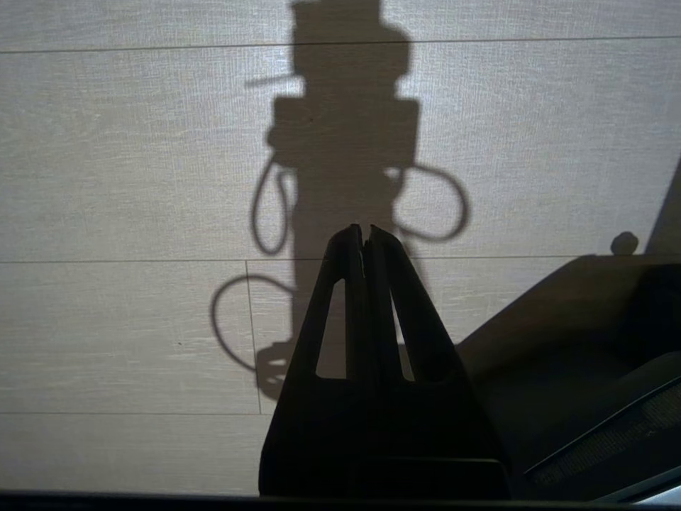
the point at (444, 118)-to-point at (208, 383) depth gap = 0.102m.
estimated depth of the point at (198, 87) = 0.398m.
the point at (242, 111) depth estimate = 0.406m.
